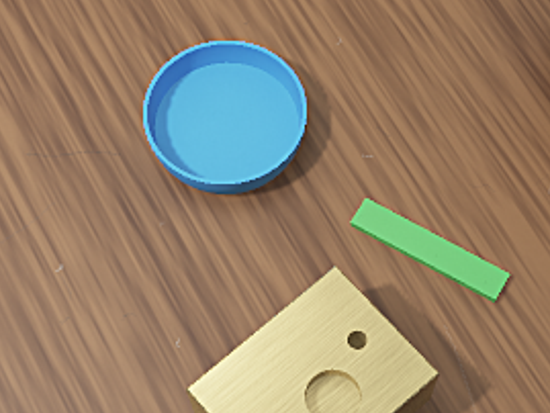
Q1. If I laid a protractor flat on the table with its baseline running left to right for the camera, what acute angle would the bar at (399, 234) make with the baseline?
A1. Around 31 degrees

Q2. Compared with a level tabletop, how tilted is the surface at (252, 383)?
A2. Around 0 degrees

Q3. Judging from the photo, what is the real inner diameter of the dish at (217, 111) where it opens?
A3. Around 0.059 meters

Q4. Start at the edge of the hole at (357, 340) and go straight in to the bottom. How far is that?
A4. Around 0.010 meters

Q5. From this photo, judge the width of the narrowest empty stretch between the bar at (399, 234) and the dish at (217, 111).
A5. Around 0.032 meters

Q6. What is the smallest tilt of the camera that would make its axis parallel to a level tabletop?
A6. Around 65 degrees

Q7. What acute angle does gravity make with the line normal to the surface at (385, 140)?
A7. Around 0 degrees

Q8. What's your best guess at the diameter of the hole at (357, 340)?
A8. Around 0.007 meters

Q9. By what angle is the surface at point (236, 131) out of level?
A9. Around 0 degrees

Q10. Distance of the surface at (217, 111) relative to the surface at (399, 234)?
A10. Around 0.087 meters

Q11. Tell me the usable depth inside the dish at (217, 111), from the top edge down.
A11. Around 0.011 meters

